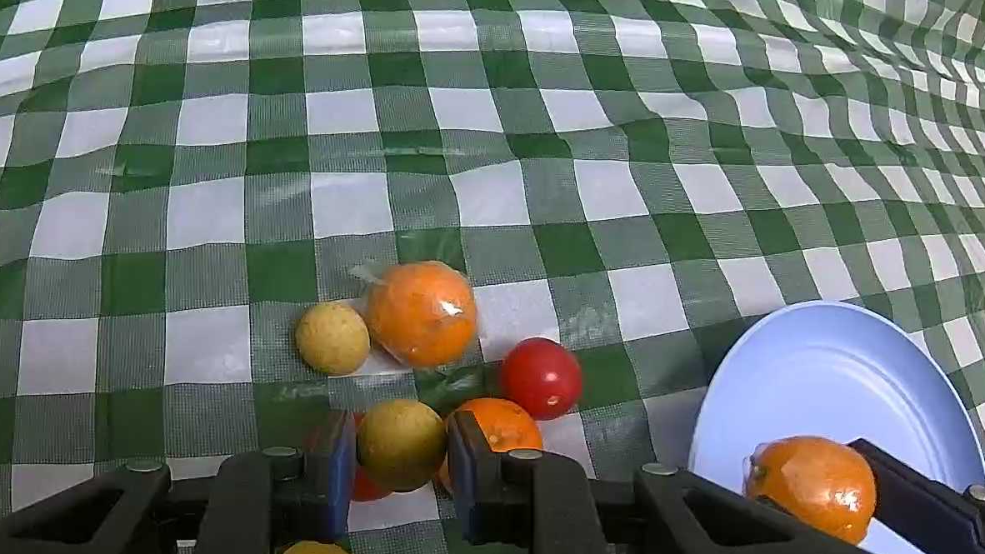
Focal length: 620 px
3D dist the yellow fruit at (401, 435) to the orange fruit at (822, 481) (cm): 10.8
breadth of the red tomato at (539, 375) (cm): 3.0
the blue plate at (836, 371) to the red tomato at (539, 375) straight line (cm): 16.0
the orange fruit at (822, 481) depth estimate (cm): 12.3
